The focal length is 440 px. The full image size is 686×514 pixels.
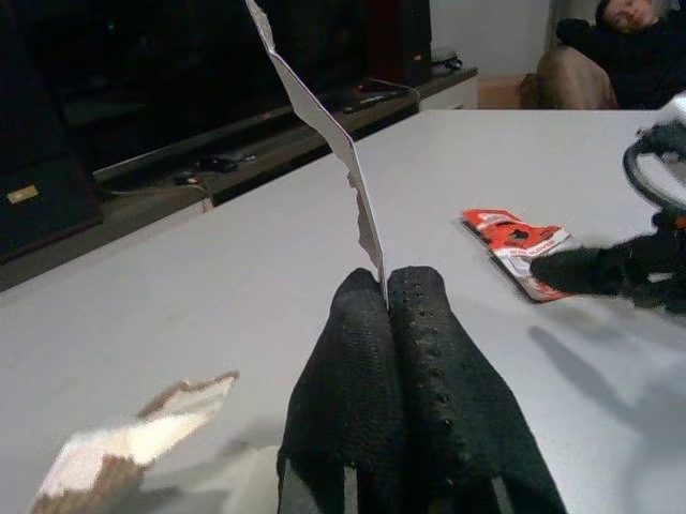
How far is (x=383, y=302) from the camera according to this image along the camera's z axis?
0.08m

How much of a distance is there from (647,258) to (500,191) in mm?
272

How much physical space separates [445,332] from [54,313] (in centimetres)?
47.8

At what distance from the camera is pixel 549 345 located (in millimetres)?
282

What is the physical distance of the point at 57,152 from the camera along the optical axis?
81.4 cm

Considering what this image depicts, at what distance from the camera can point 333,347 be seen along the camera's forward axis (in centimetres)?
6.6

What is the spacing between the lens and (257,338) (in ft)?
1.11

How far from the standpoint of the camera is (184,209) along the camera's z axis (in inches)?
39.67

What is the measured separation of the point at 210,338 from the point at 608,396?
276 millimetres

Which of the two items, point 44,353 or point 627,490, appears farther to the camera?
point 44,353

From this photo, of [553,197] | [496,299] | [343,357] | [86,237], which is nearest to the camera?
[343,357]

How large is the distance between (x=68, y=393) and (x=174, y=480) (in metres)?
0.14

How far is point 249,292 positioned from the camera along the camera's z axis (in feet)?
1.32

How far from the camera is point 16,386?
338 mm

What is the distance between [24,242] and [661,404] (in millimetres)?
969

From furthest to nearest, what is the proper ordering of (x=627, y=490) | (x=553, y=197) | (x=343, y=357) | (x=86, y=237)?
(x=86, y=237), (x=553, y=197), (x=627, y=490), (x=343, y=357)

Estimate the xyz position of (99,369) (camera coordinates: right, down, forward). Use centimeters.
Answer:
(-19.3, 8.7, 33.8)

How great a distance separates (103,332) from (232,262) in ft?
0.45

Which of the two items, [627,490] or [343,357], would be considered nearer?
[343,357]

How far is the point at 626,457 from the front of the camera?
21.1 cm

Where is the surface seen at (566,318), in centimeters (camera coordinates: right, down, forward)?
(15.1, 4.2, 30.2)

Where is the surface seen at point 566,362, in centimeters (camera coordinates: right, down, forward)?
(13.4, 6.4, 26.7)

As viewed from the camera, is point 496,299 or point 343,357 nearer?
point 343,357
